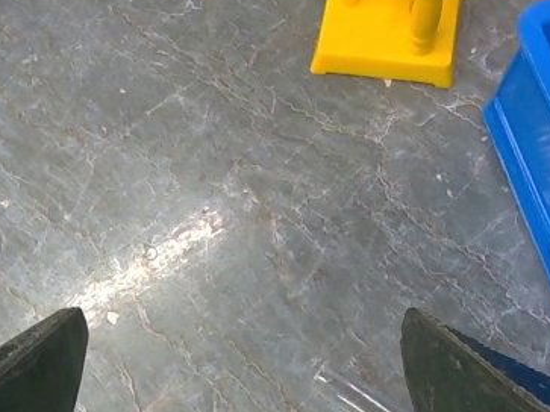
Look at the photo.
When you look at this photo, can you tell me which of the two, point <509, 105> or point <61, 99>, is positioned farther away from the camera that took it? point <61, 99>
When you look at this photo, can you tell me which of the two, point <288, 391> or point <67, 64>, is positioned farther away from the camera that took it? point <67, 64>
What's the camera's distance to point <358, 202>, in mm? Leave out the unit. 325
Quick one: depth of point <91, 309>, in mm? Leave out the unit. 322
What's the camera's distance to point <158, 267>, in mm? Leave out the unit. 326
